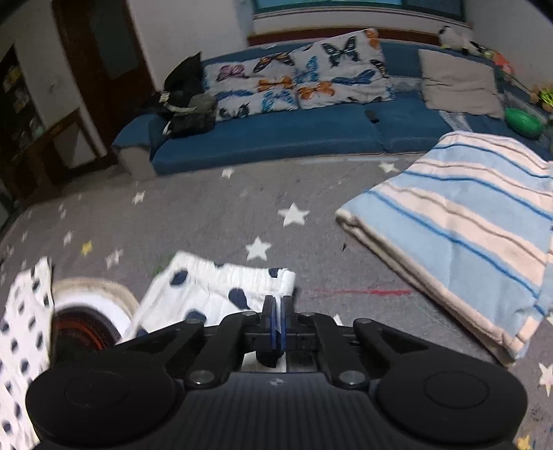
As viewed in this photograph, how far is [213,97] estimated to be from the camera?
129.7cm

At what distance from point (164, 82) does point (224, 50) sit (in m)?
0.482

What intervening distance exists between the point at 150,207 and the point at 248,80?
1.384 metres

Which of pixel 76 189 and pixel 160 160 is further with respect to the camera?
pixel 76 189

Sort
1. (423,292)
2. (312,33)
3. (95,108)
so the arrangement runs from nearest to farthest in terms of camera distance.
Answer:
(423,292)
(312,33)
(95,108)

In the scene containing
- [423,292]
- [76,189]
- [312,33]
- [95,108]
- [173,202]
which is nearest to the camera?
[423,292]

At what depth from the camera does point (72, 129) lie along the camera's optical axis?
1861 millimetres

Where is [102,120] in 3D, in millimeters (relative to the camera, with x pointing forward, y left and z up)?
(1897, 1701, 1173)

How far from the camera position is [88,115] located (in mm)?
1772

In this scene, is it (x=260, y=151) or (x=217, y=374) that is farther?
(x=260, y=151)

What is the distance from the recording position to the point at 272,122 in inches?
47.16

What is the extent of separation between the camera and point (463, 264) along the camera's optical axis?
0.136 meters

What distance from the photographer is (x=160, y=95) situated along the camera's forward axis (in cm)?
119.7

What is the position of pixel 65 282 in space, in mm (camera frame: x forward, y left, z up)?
(234, 258, -51)

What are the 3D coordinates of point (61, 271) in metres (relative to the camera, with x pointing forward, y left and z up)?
(0.249, 0.284, -0.041)

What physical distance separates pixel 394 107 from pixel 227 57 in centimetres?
107.2

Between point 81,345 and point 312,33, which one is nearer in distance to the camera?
point 81,345

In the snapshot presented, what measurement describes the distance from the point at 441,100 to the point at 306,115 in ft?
2.813

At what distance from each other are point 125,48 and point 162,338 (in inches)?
102.25

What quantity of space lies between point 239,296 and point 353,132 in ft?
3.451

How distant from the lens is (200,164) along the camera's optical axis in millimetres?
1124

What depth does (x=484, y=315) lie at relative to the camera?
0.114 metres

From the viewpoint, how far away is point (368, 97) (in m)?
1.243
